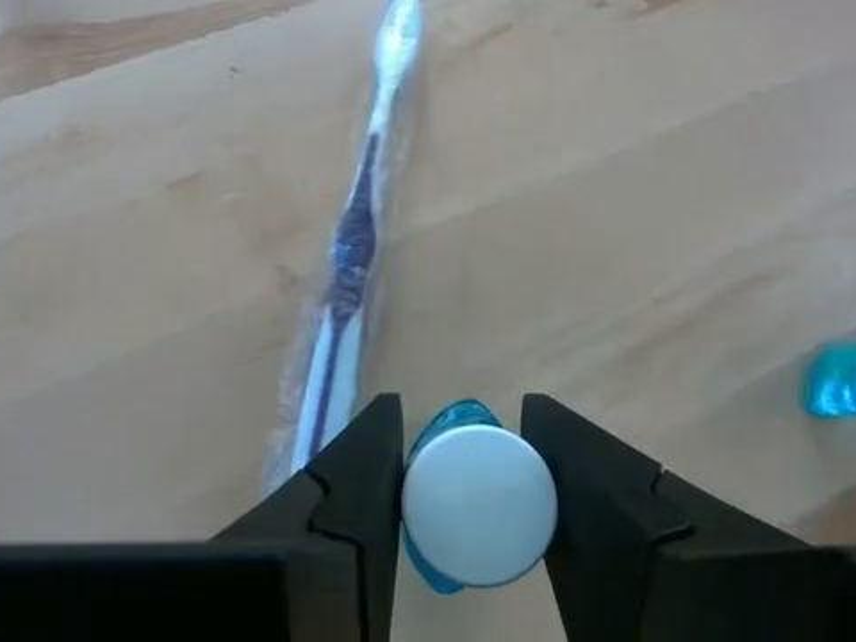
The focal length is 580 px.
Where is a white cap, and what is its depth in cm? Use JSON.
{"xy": [480, 509], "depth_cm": 8.2}
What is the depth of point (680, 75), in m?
0.21
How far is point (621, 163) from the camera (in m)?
0.20
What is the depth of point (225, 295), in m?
0.17
